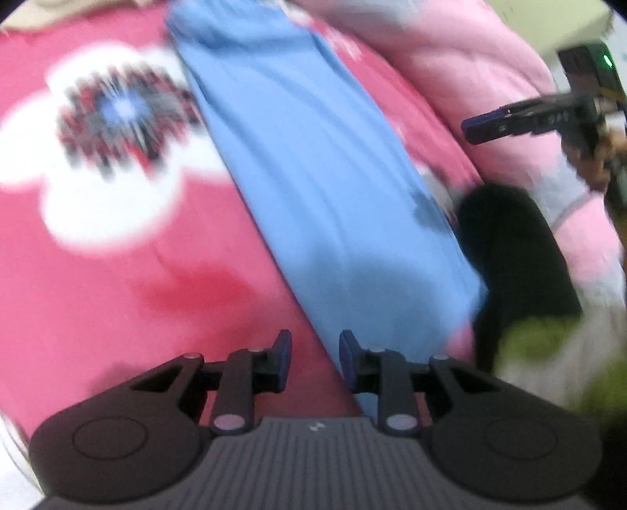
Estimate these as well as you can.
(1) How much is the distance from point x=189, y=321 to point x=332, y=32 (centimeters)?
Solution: 51.1 cm
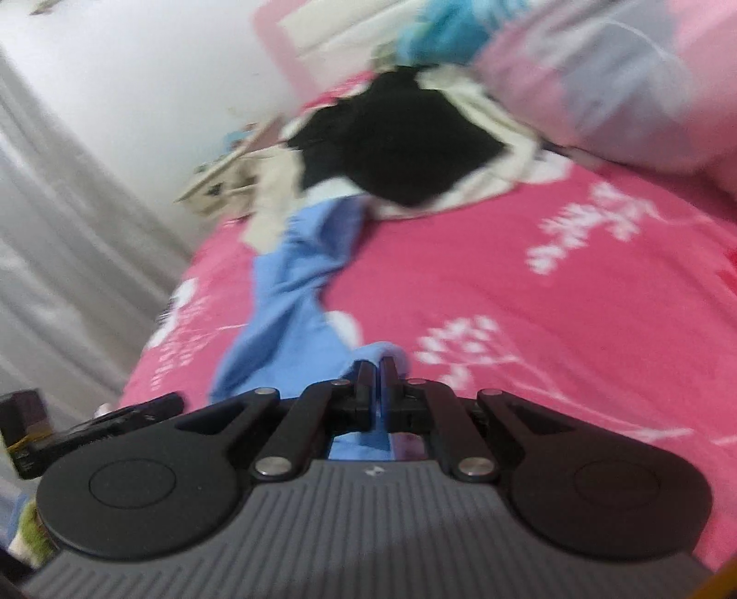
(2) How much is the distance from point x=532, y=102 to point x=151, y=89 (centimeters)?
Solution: 169.6 cm
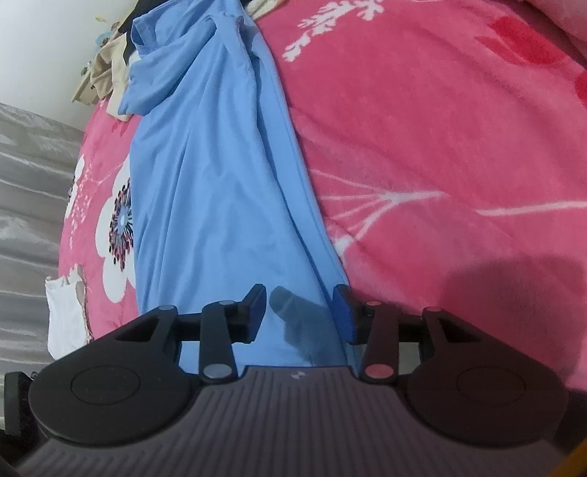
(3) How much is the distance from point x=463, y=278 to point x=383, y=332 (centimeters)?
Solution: 6.6 cm
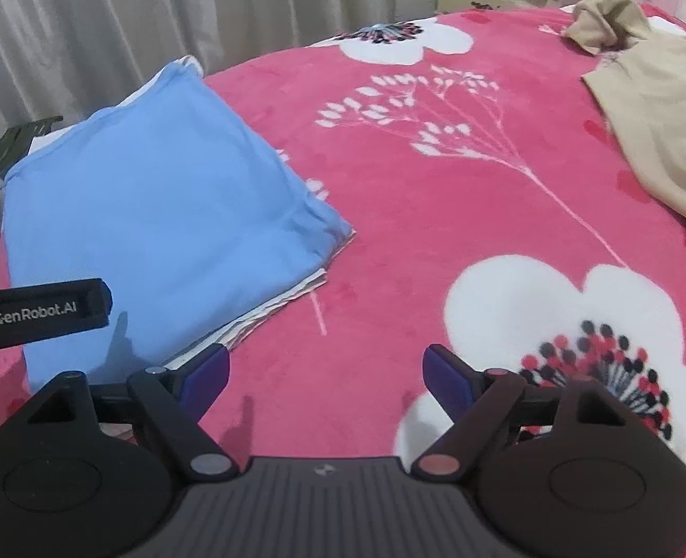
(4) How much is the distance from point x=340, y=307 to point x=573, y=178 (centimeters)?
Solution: 22.7 cm
